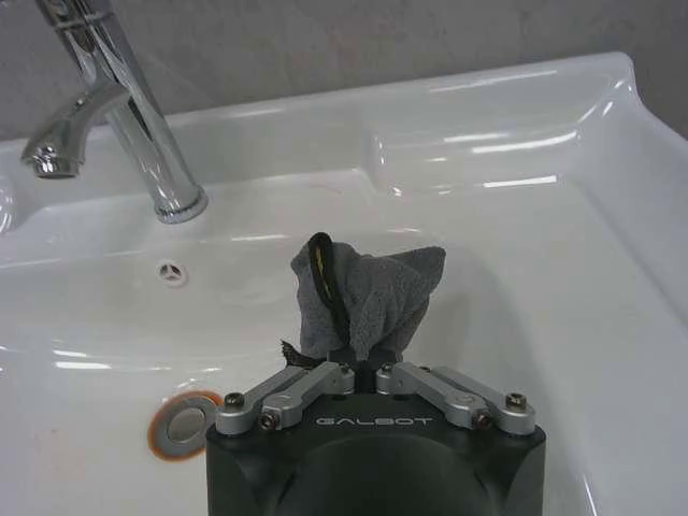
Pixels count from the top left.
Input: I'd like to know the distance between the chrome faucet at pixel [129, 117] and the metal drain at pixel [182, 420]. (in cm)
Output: about 25.7 centimeters
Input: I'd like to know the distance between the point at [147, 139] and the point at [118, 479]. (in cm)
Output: about 27.8 centimeters
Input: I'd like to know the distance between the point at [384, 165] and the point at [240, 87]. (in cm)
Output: about 15.1 centimeters
